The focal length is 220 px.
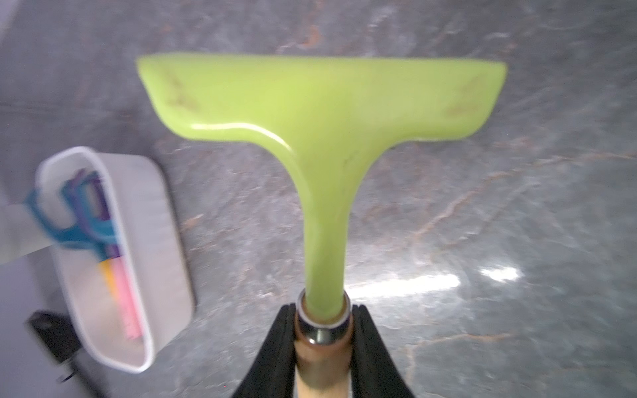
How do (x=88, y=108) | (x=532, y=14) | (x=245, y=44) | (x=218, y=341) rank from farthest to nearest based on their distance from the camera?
1. (x=88, y=108)
2. (x=218, y=341)
3. (x=245, y=44)
4. (x=532, y=14)

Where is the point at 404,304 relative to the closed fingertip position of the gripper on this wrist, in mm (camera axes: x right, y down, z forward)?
(74, 41, 101)

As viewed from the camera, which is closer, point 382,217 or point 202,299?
point 382,217

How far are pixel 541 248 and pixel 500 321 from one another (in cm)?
6.0

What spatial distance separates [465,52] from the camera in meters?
0.155

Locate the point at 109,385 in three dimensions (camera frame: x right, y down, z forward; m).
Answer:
(-0.428, 0.365, 0.454)

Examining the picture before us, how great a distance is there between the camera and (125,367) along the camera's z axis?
27.4 cm

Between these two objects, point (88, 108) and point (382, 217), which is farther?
point (88, 108)

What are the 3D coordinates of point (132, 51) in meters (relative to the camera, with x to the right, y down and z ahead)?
(-0.237, -0.166, 0.280)

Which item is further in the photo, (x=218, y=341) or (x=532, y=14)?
(x=218, y=341)

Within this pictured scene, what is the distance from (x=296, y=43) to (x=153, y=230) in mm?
245

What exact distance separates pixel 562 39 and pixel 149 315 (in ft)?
1.324

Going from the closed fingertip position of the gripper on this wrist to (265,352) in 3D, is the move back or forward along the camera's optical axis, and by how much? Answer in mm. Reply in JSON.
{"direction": "back", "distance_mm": 36}

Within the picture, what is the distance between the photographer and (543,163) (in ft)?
0.485

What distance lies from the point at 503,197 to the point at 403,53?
0.122 metres

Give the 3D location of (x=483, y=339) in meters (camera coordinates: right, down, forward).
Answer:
(0.129, 0.108, 0.177)

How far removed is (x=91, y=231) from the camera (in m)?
0.290

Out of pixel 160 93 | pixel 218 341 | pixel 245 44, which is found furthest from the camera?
pixel 218 341

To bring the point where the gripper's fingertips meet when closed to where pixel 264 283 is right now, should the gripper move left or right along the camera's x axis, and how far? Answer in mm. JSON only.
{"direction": "left", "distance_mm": 64}

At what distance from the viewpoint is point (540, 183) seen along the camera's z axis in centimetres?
15.0

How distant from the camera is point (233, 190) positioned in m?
0.250

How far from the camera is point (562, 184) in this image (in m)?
0.146

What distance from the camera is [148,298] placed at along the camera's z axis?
23.9 cm

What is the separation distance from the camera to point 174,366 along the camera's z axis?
0.350 metres

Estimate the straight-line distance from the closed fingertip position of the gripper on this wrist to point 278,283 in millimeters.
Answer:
162

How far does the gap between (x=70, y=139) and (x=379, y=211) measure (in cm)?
50.5

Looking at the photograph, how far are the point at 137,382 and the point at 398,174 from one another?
0.567 meters
